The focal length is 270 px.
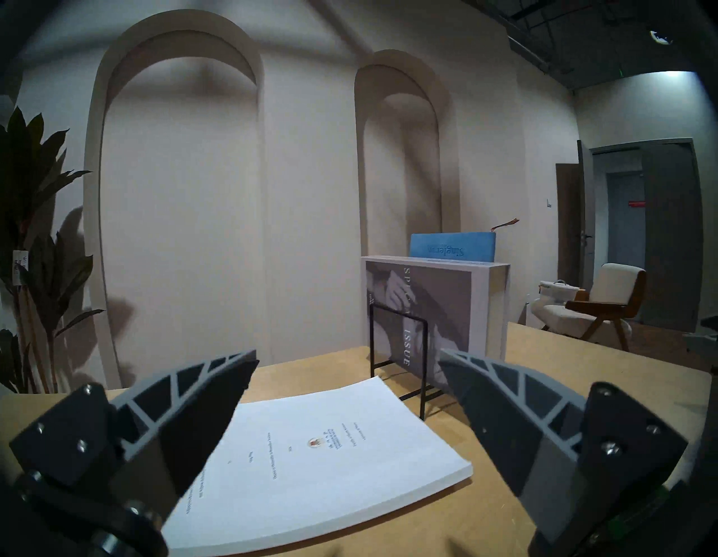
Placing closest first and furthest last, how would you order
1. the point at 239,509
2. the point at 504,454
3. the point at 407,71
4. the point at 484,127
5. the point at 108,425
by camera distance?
the point at 108,425 < the point at 504,454 < the point at 239,509 < the point at 407,71 < the point at 484,127

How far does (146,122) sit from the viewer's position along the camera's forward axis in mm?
1142

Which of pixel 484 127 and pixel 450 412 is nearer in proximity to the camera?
pixel 450 412

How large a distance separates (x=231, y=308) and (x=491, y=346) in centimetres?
137.1

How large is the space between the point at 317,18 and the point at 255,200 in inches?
42.59

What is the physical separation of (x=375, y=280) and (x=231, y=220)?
1.159 m

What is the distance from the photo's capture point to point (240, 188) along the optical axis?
4.527ft

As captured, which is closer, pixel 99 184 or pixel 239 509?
pixel 239 509

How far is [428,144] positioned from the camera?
191.6cm

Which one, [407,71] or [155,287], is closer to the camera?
[155,287]

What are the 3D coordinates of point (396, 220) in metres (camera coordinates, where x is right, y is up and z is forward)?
(0.299, 0.384, 1.838)

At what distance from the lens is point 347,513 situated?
196mm

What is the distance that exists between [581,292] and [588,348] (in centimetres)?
220.2

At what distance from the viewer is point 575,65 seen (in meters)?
2.793

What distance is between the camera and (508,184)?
2069 millimetres

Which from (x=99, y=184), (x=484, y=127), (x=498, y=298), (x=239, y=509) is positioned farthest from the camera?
(x=484, y=127)

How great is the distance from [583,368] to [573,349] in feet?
0.313

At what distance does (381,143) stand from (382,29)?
709 mm

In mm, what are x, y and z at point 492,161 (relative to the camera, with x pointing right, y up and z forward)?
(1073, 884, 1967)

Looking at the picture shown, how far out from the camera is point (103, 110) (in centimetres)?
101.1

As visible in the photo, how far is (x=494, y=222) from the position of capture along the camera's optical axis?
2.011 metres

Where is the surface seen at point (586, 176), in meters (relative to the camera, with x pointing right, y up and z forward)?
(2.679, 1.141, 2.672)

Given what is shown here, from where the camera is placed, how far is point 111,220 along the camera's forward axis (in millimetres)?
1122
